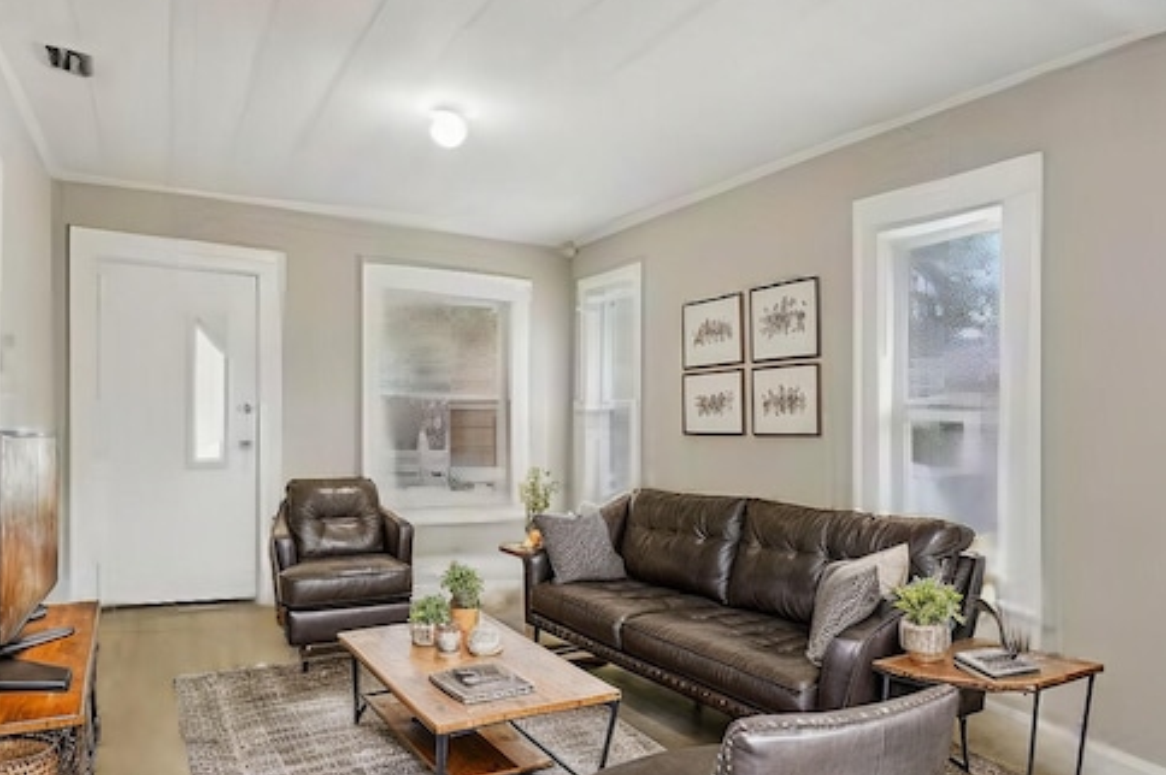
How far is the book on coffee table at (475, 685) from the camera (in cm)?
262.1
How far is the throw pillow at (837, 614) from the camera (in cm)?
280.1
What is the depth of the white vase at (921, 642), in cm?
262.3
